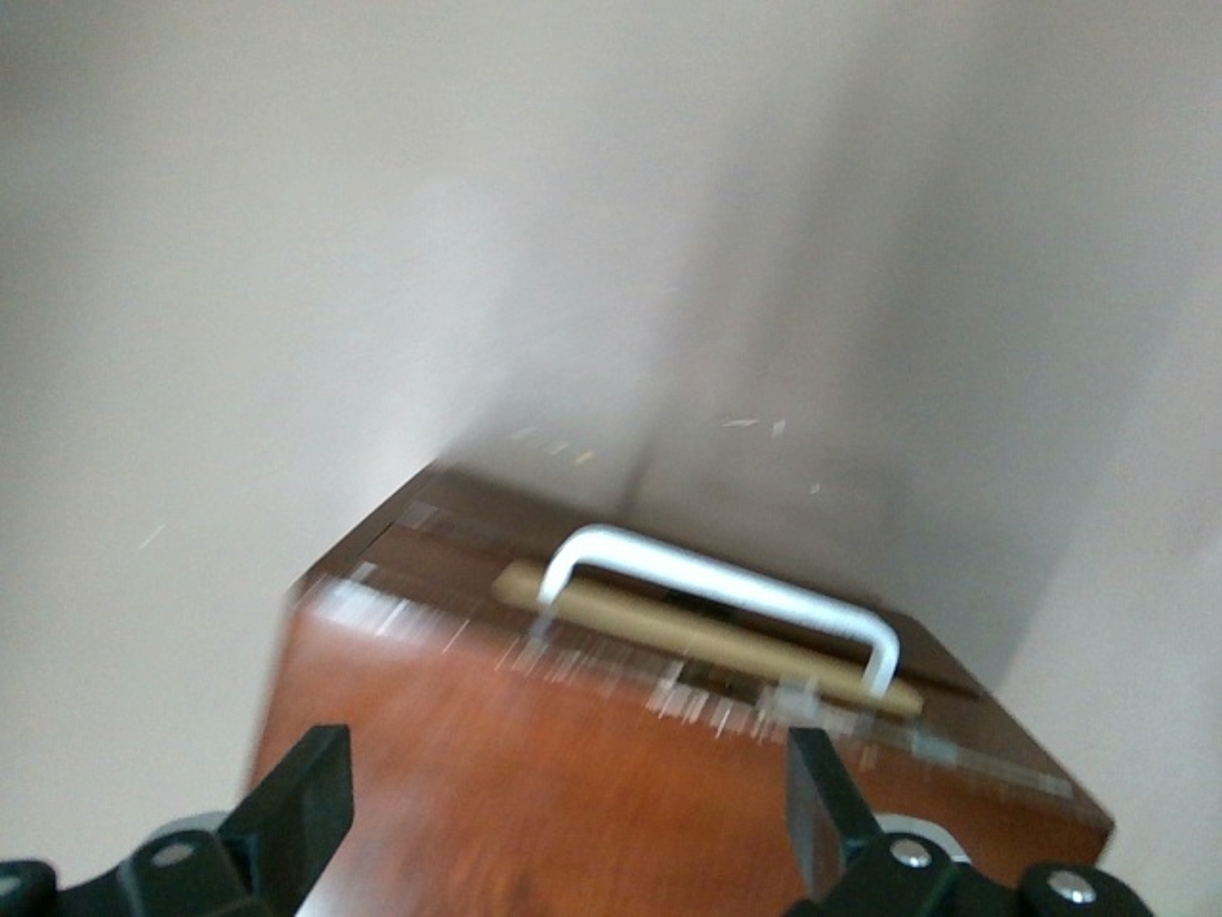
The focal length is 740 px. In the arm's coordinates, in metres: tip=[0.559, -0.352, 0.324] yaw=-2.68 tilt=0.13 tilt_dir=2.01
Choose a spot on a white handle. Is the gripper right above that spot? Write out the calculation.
White handle: at (600, 545)
Where the gripper would land: (601, 453)
Offset right in the picture ~ 0.003 m
Offset up in the picture ~ -0.008 m
Picture right, in the arm's axes = (cos(yaw), sin(yaw)) = (cos(-2.68), sin(-2.68)) = (-0.895, -0.445)
Picture up, in the arm's axes = (-sin(yaw), cos(yaw)) = (0.445, -0.895)
Move = offset right * picture right + offset up * picture up = 0.003 * (-0.895, -0.445) + (-0.008) * (0.445, -0.895) = (-0.006, 0.006) m
Goal = tip + move = (0.559, -0.352) + (-0.006, 0.006) = (0.553, -0.346) m
Distance to move = sqrt((-0.006)**2 + 0.006**2) = 0.008 m
Lined up (within 0.02 m)? 0.008 < 0.02, so yes
